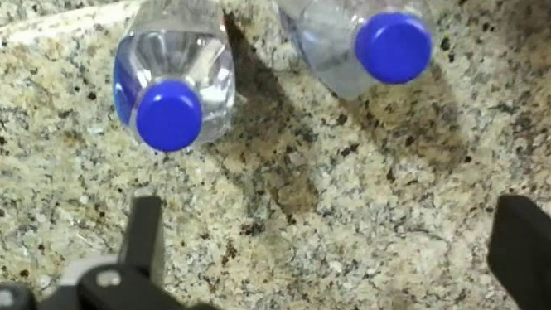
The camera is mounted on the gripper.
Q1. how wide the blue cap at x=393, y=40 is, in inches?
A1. approximately 1.3 in

